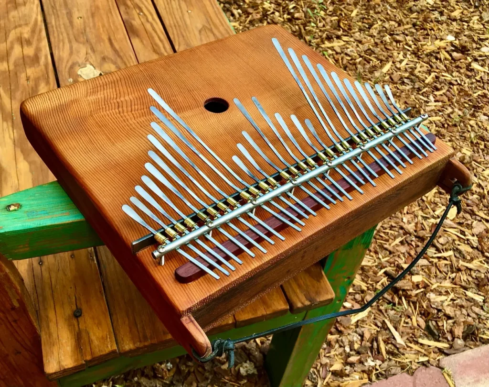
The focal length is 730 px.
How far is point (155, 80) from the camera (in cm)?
79.9
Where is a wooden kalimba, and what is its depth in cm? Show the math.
Location: (229, 166)
Edge pixels: (58, 177), (452, 153)
Size in pixels = √((452 − 58)² + (177 − 153)²) = 395 px
Real size ≈ 38.7 cm
Distance = focal length × real size / size in pixels = 730 × 38.7 / 395 = 71.5 cm
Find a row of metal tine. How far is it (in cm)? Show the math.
Location: (281, 173)
Edge pixels: (134, 219), (401, 111)
Size in pixels = √((401 − 134)² + (219 − 111)²) = 288 px
Real size ≈ 28.0 cm
Distance = focal length × real size / size in pixels = 730 × 28.0 / 288 = 71.0 cm
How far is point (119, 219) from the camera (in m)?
0.660
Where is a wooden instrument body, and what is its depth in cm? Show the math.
Location: (121, 146)
Edge pixels: (24, 123), (420, 196)
Size in pixels = √((420 − 24)² + (196 − 123)²) = 403 px
Real size ≈ 40.3 cm
Distance = focal length × real size / size in pixels = 730 × 40.3 / 403 = 73.0 cm
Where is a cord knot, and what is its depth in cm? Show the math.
Location: (219, 351)
Edge pixels: (194, 356), (233, 348)
Size in pixels = √((233 − 194)² + (356 − 348)²) = 40 px
Real size ≈ 3.7 cm
Distance = focal length × real size / size in pixels = 730 × 3.7 / 40 = 67.5 cm
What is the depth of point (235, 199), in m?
0.683
